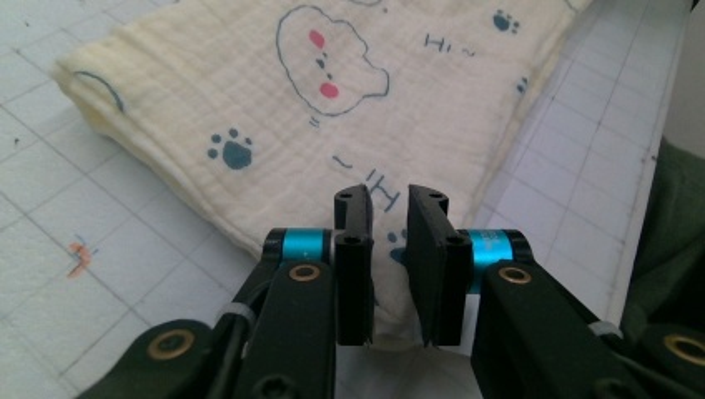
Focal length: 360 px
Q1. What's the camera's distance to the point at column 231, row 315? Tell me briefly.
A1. Maybe 6.3 cm.

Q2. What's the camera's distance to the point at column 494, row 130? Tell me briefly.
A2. Maybe 16.1 cm.

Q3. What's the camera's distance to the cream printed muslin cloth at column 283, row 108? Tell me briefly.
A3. Maybe 14.4 cm.

